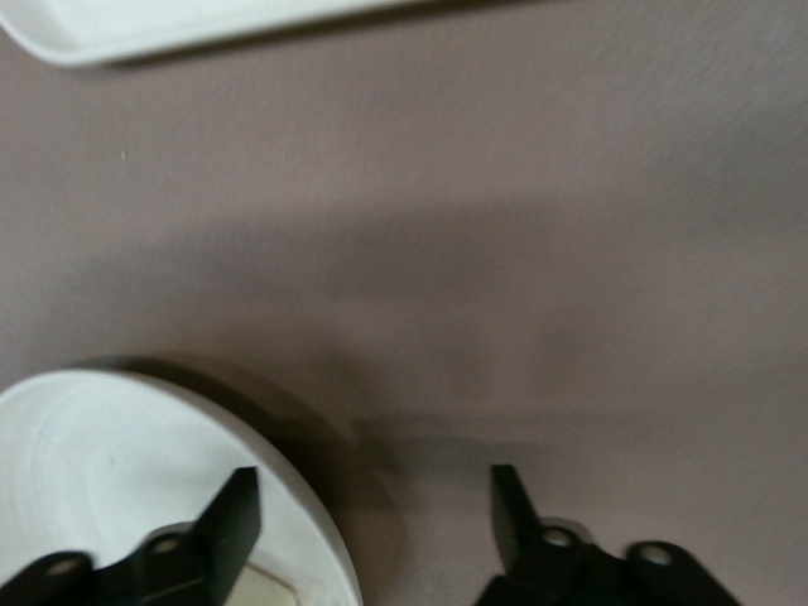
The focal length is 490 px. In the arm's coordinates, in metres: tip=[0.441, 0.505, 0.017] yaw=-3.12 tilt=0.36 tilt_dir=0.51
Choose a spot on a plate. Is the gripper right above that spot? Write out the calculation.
Plate: pixel (114, 457)
Where the gripper would land: (394, 450)
Error right in the image ≈ -0.128 m
Error up in the image ≈ -0.020 m
Image right, in the arm's axes = (cos(yaw), sin(yaw)) = (cos(-3.12), sin(-3.12)) = (-1.000, -0.022)
Image up, in the arm's axes = (-sin(yaw), cos(yaw)) = (0.022, -1.000)
Move = error right · image right + error up · image up = -0.128 · (-1.000, -0.022) + (-0.020) · (0.022, -1.000) = (0.128, 0.023) m
Target = tip + move = (0.441, 0.505) + (0.128, 0.023) = (0.569, 0.528) m
Length of the move = √(0.128² + 0.023²) = 0.130 m
Lined up (within 0.02 m)? 0.130 ≥ 0.02, so no
